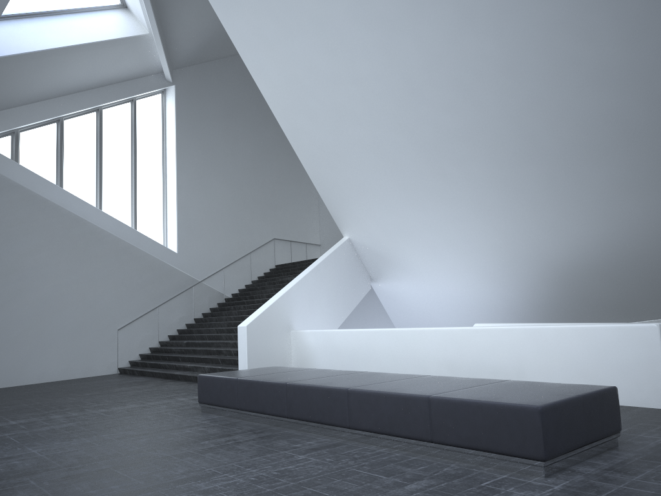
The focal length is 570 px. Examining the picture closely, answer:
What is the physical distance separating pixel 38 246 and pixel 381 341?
975cm

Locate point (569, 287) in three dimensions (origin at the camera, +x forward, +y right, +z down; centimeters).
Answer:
(1237, 515, 84)

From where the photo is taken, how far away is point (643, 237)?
988 cm

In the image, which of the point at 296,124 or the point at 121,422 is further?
the point at 296,124

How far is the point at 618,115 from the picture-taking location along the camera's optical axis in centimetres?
825

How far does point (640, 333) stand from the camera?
7604mm

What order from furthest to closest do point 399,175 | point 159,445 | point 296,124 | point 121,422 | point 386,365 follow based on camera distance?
point 296,124 > point 399,175 > point 386,365 > point 121,422 > point 159,445

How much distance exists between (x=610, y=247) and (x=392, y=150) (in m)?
4.68

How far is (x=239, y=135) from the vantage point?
2239cm

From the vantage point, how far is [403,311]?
63.1 ft

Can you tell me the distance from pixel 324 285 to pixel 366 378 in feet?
26.7

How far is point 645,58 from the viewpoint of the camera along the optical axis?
735 cm

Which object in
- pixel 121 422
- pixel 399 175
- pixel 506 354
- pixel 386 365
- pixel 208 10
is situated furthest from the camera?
pixel 208 10

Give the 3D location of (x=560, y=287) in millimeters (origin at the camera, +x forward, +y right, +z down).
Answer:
(12552, 5046, 856)

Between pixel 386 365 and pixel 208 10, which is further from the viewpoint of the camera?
pixel 208 10

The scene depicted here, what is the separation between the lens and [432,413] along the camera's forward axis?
5.45 metres

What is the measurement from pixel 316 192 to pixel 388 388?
2081 cm

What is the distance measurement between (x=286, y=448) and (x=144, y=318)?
12.8 metres

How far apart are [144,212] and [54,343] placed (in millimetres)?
5369

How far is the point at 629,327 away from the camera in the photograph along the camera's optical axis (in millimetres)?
7711

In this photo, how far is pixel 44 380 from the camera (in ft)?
48.9

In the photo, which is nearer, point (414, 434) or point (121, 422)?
point (414, 434)

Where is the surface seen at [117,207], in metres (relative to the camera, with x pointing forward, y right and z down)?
(18.06, -6.73, -1.27)
